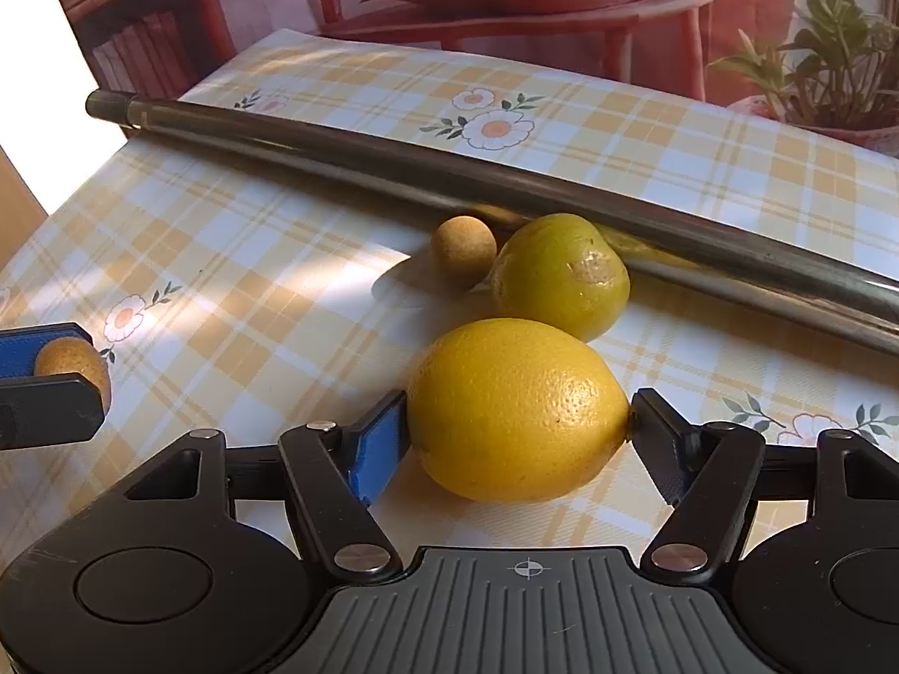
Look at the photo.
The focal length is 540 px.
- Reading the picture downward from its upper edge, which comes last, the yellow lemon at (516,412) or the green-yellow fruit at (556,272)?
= the yellow lemon
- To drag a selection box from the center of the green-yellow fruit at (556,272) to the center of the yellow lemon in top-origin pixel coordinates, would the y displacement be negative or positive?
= positive
